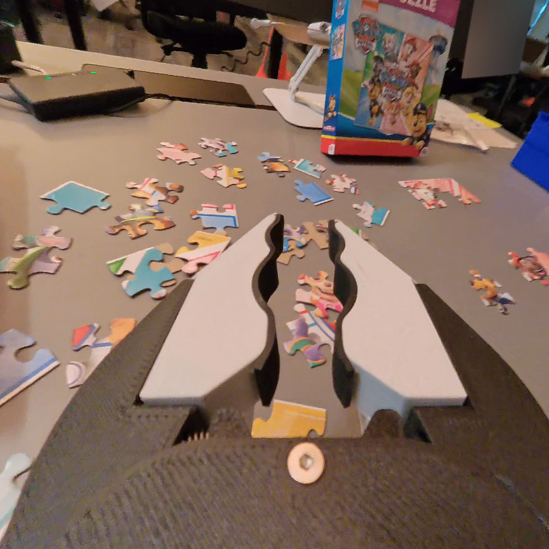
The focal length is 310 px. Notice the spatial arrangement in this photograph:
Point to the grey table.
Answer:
(509, 353)

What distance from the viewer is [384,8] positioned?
13.67 inches

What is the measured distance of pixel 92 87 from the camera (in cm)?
39.2

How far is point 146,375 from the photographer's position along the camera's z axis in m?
0.074

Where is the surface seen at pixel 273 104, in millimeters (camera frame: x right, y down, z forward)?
(3, -309, 536)

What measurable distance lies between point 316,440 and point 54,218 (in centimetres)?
29.8

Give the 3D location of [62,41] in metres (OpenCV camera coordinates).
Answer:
(-1.584, -1.794, 2.439)

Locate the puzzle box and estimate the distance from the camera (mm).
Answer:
[385,76], 386 mm

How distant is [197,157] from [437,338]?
0.364 meters

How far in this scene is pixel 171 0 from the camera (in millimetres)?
1403

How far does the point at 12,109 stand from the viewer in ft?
1.231

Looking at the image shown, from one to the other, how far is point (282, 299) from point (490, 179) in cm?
48.8

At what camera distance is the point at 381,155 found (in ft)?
1.558

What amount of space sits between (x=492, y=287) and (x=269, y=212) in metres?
0.248

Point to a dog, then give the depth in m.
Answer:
[320, 291], 0.263 m

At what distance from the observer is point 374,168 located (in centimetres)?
44.1

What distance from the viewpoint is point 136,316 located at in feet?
0.742
